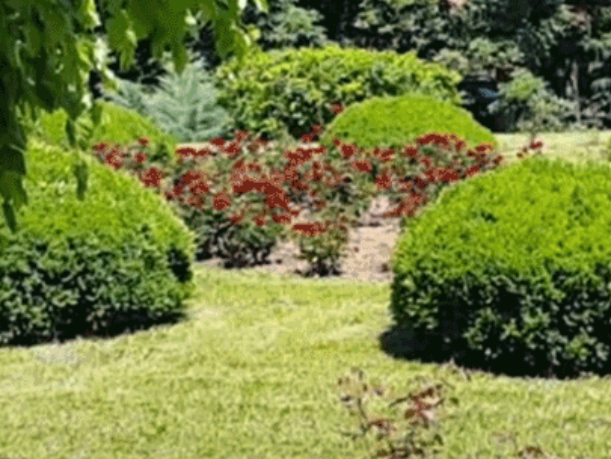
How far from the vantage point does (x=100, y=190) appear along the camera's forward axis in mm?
9112

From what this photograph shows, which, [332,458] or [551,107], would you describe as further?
[551,107]

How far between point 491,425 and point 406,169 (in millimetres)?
6063

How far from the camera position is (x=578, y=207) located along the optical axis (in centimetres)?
774

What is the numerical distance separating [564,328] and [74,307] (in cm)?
317

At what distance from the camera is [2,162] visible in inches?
127

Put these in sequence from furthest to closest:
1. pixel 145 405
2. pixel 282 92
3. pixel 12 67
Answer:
pixel 282 92 > pixel 145 405 > pixel 12 67

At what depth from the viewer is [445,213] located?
8.06 metres

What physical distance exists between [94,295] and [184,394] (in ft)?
4.89

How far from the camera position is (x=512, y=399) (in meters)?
7.08

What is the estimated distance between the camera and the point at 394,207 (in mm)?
12181

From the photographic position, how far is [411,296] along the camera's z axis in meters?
7.90

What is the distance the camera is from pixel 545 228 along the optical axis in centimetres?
754

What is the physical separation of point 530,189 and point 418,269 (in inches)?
32.3

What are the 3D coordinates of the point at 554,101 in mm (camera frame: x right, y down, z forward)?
(5087, -2604, 28007)

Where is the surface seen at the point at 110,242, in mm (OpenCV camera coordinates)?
(-1210, 78, 8809)

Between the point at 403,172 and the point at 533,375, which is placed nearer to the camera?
the point at 533,375

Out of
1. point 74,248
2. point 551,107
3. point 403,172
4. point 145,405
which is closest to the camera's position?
point 145,405

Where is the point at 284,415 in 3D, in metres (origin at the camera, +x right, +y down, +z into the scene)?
(-0.10, 0.94, 7.08)

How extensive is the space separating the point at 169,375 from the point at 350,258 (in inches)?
130

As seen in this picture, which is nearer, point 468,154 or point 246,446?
point 246,446

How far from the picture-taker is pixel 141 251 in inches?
354

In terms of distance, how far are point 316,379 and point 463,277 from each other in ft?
3.33
